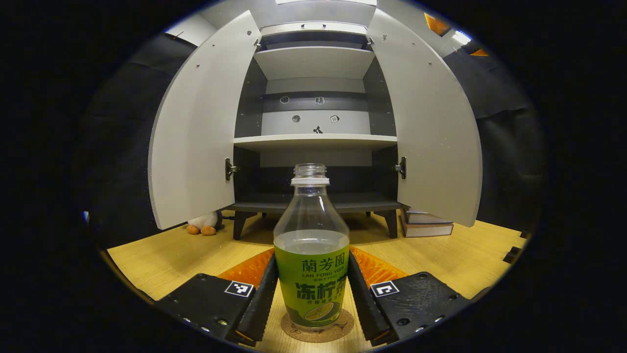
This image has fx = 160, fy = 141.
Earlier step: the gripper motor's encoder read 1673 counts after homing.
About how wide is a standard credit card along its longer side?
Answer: About 8.6 cm
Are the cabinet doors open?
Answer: Yes, both are open.
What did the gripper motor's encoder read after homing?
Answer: 1673 counts
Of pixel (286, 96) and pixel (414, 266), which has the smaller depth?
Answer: Pixel (414, 266)
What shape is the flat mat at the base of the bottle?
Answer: The mat is round.
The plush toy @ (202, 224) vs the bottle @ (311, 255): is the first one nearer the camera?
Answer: No
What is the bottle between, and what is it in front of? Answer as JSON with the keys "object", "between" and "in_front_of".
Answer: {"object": "bottle", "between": "gripper fingers", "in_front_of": "cabinet"}
